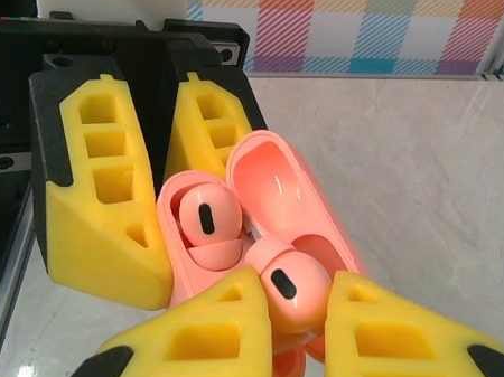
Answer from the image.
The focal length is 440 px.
Side offset from my fingertips to the seated earbud at (207, 220) in millimetres? No need to be exact.
=> Left by 21 millimeters
How far sideways, vertically and forward or back is the open lid at (280, 189) from the tool tip in millimetres? No need to be exact.
=> Left by 4 millimeters, then up by 10 millimeters, then forward by 27 millimeters
What is the depth gap between the gripper fingertips and the seated earbud at (207, 220), along the approach direction only in millimetres? No need to be exact.
=> 15 millimeters
Quick one: in the hand's frame, is the seated earbud at (207, 220) up or down from the tool line, and how far in millimetres? No need to be exact.
=> Up by 9 millimeters
